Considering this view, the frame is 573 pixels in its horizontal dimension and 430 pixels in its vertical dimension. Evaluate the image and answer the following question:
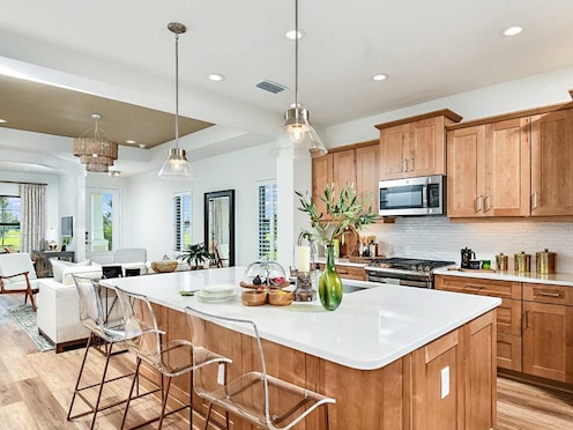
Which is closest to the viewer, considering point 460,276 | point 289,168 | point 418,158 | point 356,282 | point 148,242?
point 356,282

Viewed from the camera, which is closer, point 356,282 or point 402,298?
point 402,298

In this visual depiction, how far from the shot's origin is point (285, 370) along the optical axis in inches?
73.6

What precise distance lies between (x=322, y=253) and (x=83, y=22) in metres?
3.41

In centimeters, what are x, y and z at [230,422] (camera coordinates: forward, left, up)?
(230, 34, -127)

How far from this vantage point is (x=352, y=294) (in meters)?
2.46

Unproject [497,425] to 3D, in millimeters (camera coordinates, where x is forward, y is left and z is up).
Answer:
(2433, -1415, -1415)

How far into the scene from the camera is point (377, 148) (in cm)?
467

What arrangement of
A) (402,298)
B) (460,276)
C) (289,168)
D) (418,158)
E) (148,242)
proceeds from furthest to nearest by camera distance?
(148,242), (289,168), (418,158), (460,276), (402,298)

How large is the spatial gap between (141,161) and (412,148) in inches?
250

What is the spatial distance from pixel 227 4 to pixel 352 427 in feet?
8.42

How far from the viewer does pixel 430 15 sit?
2.57m

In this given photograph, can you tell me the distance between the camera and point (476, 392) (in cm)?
197

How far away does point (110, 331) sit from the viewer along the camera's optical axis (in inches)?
99.4

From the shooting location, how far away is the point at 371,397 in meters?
1.52

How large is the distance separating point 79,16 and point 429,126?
10.8ft

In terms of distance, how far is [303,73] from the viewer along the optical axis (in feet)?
11.8

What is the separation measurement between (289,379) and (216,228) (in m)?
5.63

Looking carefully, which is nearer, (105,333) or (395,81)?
(105,333)

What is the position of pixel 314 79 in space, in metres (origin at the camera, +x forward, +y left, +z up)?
(3.74, -0.29, 1.34)

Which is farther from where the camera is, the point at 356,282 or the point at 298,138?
the point at 356,282

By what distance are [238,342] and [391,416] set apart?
101 centimetres

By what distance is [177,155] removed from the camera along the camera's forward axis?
3.20 m
